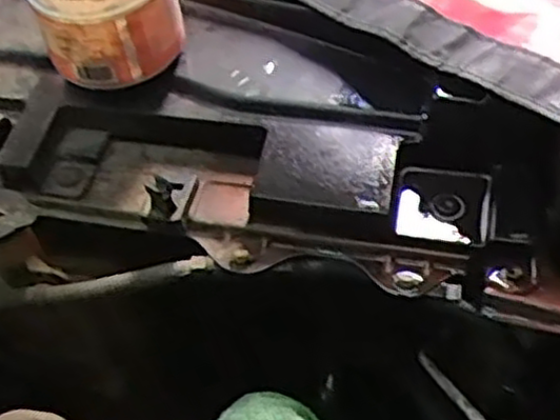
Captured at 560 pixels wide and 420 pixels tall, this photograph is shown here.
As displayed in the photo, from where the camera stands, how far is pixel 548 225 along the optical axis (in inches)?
19.14

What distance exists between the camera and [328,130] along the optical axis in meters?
0.54

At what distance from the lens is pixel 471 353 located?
597 mm

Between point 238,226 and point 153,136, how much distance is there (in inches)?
4.00

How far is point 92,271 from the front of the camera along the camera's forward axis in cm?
59.8

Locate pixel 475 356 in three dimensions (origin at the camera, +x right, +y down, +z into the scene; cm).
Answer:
(14.8, 11.1, 59.7)

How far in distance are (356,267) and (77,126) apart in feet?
0.74

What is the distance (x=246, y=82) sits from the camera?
55.9cm

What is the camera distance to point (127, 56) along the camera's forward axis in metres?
0.53

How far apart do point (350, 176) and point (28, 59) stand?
0.867ft

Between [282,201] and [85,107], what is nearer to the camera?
[282,201]

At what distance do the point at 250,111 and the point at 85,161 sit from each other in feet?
0.40

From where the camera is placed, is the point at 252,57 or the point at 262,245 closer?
the point at 262,245

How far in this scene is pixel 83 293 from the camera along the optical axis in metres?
0.51

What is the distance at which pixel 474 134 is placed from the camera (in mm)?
524

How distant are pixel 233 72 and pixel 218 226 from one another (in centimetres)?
11.8

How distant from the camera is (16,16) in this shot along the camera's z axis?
62.3 cm

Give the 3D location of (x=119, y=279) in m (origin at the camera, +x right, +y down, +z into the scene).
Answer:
(-0.103, 0.045, 0.517)

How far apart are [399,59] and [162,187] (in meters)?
0.18

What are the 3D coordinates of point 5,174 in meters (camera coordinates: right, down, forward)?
(-0.185, -0.024, 0.541)
